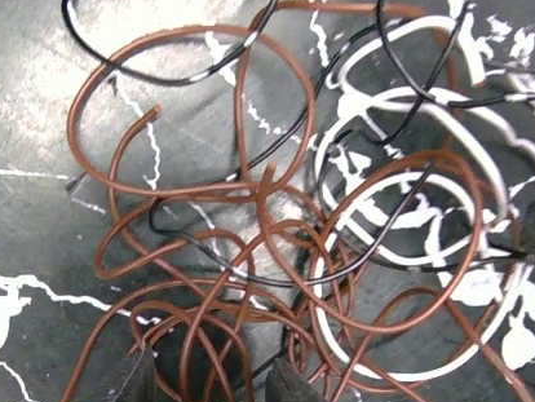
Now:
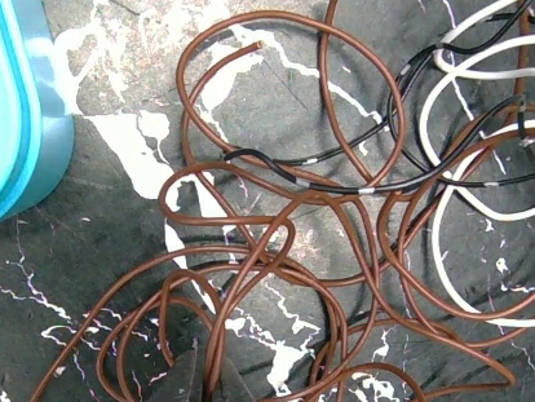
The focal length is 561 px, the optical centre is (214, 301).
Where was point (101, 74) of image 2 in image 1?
out of view
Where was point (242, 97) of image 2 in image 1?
[21, 336]
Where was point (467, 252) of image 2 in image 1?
out of view
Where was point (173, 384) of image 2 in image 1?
on the gripper
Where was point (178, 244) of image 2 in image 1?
out of view
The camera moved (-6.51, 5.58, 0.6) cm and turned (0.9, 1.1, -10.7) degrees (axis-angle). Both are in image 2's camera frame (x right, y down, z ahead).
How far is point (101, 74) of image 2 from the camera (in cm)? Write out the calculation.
Same point in image 1: out of view, so can't triangulate
Depth ≈ 14.2 cm
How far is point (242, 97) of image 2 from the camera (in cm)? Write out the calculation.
Same point in image 1: (21, 336)
Lens distortion: small
With the camera's turn undone = (21, 336) rotated by (-0.9, -1.1, 10.7) degrees = (5, 307)
Shift in x = 5 − 242 = -237 px
Pixels from centre = 5 − 214 = -209 px
Depth = (focal length × move right − pixels from centre × move ahead) ÷ shift = (561 × (-6.51) − (-209) × 0.6) ÷ (-237) = (-3652.11 − (-125.4)) ÷ (-237) = -3526.71 ÷ (-237) = 14.9 cm
